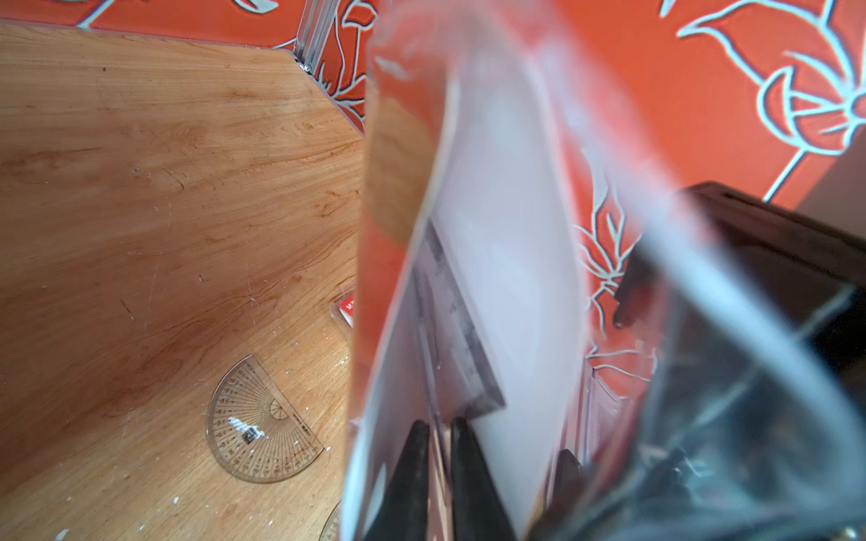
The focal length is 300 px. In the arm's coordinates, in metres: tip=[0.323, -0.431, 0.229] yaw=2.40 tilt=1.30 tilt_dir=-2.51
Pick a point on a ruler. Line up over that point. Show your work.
Ruler: pixel (263, 442)
Where the gripper would land: (273, 512)
Gap right in the image ~ -0.022 m
Gap up in the image ~ 0.039 m
Image right, in the arm's axes = (cos(yaw), sin(yaw)) = (cos(2.40), sin(2.40)) = (-0.737, 0.675)
Image up, in the arm's axes = (-sin(yaw), cos(yaw)) = (-0.675, -0.737)
Move = gap right * image right + gap up * image up = -0.022 * (-0.737, 0.675) + 0.039 * (-0.675, -0.737) = (-0.010, -0.044) m
New position = tip + move = (0.323, -0.431) + (-0.010, -0.044) = (0.313, -0.475) m
Distance to move = sqrt((-0.010)**2 + (-0.044)**2) = 0.045 m
Already lined up (within 0.02 m)? 0.045 >= 0.02, so no
